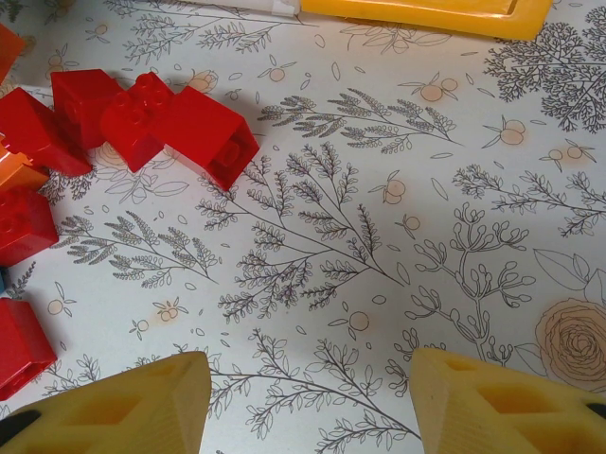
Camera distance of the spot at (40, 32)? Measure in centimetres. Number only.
25.5
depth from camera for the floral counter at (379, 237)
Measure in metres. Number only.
0.184
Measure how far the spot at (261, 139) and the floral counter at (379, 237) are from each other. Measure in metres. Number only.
0.086
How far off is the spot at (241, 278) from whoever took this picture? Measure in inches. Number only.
7.4
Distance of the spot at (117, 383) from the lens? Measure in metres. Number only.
0.073
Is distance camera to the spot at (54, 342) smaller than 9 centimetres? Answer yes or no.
no
